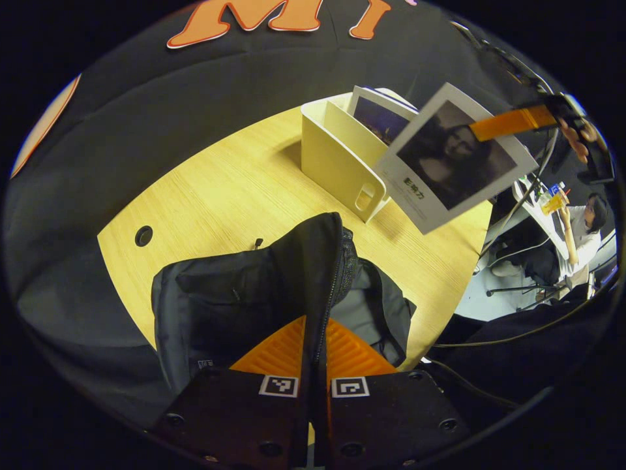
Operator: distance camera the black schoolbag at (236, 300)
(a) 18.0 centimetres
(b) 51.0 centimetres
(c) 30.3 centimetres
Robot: c
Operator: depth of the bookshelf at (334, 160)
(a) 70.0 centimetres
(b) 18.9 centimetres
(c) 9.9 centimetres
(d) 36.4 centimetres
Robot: d
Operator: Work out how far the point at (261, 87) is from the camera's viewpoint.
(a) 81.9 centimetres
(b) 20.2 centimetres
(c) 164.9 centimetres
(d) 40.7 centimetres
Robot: d
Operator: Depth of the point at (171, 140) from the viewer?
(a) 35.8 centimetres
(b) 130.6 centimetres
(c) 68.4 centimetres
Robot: a
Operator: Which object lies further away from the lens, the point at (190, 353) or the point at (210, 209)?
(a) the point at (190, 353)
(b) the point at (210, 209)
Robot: b
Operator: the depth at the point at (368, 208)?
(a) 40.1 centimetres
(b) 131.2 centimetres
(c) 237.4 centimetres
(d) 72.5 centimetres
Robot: a
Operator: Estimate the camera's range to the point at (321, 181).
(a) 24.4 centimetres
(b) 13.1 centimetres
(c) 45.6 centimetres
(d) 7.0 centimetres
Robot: c
